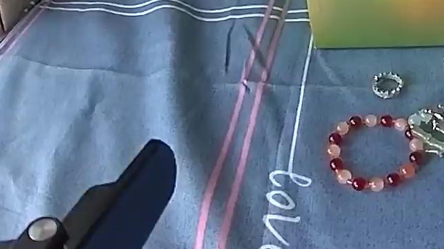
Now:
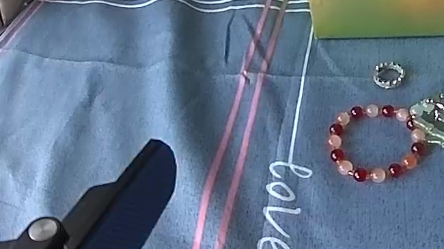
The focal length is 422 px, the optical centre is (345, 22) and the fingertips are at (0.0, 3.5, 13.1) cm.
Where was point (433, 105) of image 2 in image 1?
[431, 115]
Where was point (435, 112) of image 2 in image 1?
[433, 122]
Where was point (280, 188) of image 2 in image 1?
[280, 197]
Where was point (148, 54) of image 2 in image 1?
[148, 62]
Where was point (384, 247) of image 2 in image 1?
out of view
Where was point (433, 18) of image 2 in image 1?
[431, 29]
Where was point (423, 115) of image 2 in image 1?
[421, 125]
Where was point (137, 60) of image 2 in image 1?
[137, 68]
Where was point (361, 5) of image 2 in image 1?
[360, 15]
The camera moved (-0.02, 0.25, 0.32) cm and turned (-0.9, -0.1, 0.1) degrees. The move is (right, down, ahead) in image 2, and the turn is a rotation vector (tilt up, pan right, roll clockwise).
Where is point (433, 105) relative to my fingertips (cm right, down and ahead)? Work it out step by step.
In image 1: (431, 115)
Lens distortion: small
With the camera's turn undone = (431, 115) rotated by (0.9, 0.1, -0.1) degrees = (432, 108)
Disparity in y = 108 - 105 = 3 px, too small to triangulate
Estimated depth ≈ 25.3 cm
Right of the camera ≈ 5.4 cm
Down from the camera ≈ 5.1 cm
From the fingertips = (right, down, depth) - fingertips = (5.4, 5.1, 25.3) - (0.0, 3.5, 13.1) = (5.4, 1.6, 12.2) cm
Would closing now pinch that exact spot? no
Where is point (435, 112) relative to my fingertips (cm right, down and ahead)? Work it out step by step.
In image 1: (433, 122)
Lens distortion: small
With the camera's turn undone = (433, 122) rotated by (0.9, 0.1, -0.1) degrees = (434, 115)
Disparity in y = 115 - 112 = 3 px, too small to triangulate
Estimated depth ≈ 25.0 cm
Right of the camera ≈ 5.5 cm
Down from the camera ≈ 5.5 cm
From the fingertips = (right, down, depth) - fingertips = (5.5, 5.5, 25.0) - (0.0, 3.5, 13.1) = (5.5, 2.0, 11.9) cm
Would closing now pinch that exact spot? no
